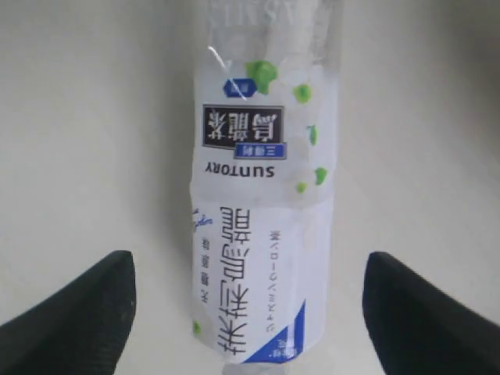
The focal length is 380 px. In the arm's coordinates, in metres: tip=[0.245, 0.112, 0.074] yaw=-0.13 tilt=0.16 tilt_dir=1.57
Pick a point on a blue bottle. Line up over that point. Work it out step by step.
Blue bottle: at (262, 212)
Going straight down, the gripper lands at: (247, 243)
Error right in the picture ≈ 0.004 m
Error up in the picture ≈ 0.013 m
Picture right, in the arm's axes = (cos(yaw), sin(yaw)) = (cos(-0.13), sin(-0.13)) = (0.992, -0.130)
Picture up, in the arm's axes = (-sin(yaw), cos(yaw)) = (0.130, 0.992)
Move = error right · picture right + error up · picture up = 0.004 · (0.992, -0.130) + 0.013 · (0.130, 0.992) = (0.006, 0.012) m
Target = tip + move = (0.245, 0.112) + (0.006, 0.012) = (0.251, 0.124) m
Length of the move = √(0.006² + 0.012²) = 0.013 m
Lined up before the move (within 0.02 m)? 0.013 < 0.02, so yes
